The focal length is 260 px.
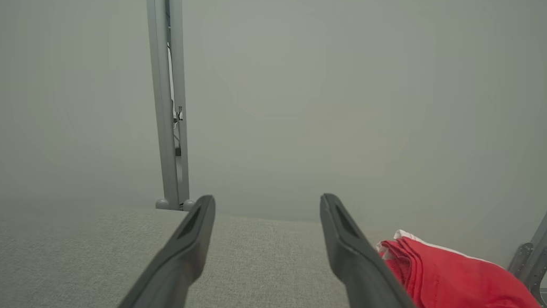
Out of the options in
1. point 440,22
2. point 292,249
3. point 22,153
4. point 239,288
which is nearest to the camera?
point 239,288

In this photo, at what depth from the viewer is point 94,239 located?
0.331 m

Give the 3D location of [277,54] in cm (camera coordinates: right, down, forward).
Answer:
(0.9, -22.8, 62.5)

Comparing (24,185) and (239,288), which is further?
(24,185)

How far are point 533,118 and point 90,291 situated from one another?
90.9 centimetres

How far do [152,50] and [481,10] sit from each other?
0.728 m

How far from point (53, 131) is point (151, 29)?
396mm

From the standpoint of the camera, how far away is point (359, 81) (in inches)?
24.76

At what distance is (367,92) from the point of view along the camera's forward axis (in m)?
0.634

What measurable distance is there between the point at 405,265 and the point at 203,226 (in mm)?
252

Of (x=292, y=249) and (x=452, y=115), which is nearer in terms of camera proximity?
(x=292, y=249)

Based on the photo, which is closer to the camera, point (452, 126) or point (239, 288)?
point (239, 288)

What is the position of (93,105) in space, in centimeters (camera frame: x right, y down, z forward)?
(-46.8, -12.5, 66.3)

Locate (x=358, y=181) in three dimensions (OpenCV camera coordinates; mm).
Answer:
(223, 73, 690)

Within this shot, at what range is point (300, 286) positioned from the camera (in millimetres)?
282

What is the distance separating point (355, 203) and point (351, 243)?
66.5cm

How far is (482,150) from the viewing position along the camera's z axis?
64.7cm

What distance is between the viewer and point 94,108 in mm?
665

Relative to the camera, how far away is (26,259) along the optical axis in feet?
0.900

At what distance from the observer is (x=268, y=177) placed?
0.703m

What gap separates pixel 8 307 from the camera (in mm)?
210

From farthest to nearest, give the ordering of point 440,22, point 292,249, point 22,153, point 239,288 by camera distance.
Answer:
point 22,153, point 440,22, point 292,249, point 239,288

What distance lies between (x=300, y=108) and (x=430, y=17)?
332 millimetres
